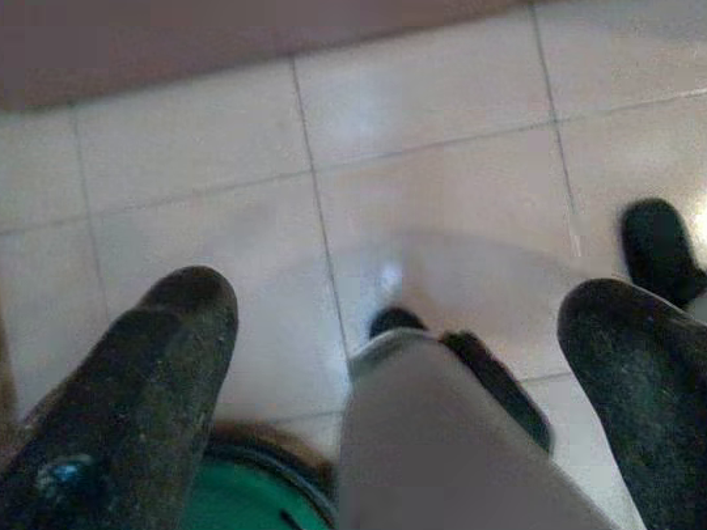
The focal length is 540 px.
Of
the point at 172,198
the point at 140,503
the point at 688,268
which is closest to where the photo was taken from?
the point at 140,503

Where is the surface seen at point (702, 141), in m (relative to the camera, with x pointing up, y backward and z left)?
(0.143, -0.599, -0.405)

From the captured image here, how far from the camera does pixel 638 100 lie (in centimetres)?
61.5

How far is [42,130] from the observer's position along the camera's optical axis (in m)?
0.674

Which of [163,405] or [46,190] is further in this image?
[46,190]

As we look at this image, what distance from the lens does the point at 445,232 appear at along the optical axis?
0.640 metres

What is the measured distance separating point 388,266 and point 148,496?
0.581 meters

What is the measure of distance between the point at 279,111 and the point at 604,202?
0.403 m

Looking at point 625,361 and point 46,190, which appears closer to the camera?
point 625,361

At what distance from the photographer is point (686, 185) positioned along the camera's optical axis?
1.973 ft

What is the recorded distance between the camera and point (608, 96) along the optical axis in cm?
61.6

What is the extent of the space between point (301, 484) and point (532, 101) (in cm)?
51.8

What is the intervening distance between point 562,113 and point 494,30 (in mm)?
128

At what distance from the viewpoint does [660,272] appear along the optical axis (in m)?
0.587

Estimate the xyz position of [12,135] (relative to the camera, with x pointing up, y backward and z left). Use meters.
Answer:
(0.166, -0.678, 0.437)

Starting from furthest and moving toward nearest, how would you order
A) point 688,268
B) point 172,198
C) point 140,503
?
point 172,198, point 688,268, point 140,503

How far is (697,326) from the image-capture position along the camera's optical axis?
7.6 centimetres

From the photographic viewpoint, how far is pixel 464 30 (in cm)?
61.3

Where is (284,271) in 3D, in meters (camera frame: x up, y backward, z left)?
(-0.008, -0.657, 0.085)

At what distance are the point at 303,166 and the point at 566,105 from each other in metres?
0.325

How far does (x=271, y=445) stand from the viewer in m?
0.631

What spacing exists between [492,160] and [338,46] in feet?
0.755

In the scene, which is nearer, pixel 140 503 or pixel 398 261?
pixel 140 503
